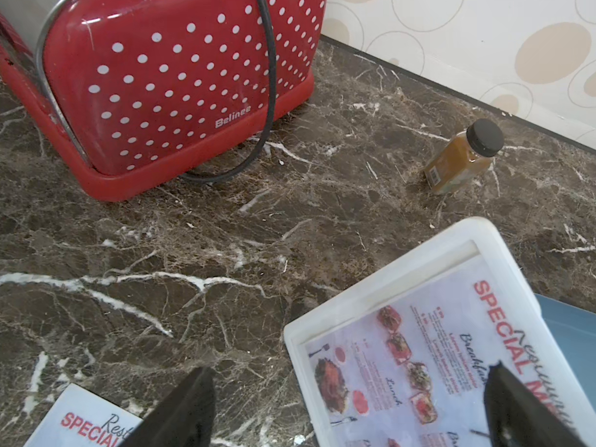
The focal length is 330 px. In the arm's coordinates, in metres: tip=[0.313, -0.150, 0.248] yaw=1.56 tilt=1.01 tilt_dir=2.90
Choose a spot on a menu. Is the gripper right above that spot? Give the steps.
Menu: at (422, 378)
Going straight down, the gripper lands at: (256, 388)
Gap right in the picture: about 0.084 m
Gap up in the picture: about 0.004 m
Picture right, in the arm's axes = (cos(yaw), sin(yaw)) = (cos(1.56), sin(1.56)) = (0.011, 1.000)
Picture up, in the arm's axes = (-sin(yaw), cos(yaw)) = (-1.000, 0.011)
Move = gap right * picture right + gap up * picture up = 0.084 * (0.011, 1.000) + 0.004 * (-1.000, 0.011) = (-0.003, 0.084) m
Goal = tip + move = (0.313, -0.150) + (-0.003, 0.084) = (0.310, -0.066) m
Length of the move = sqrt((-0.003)^2 + 0.084^2) = 0.084 m
Lined up (within 0.02 m)? 0.084 >= 0.02, so no
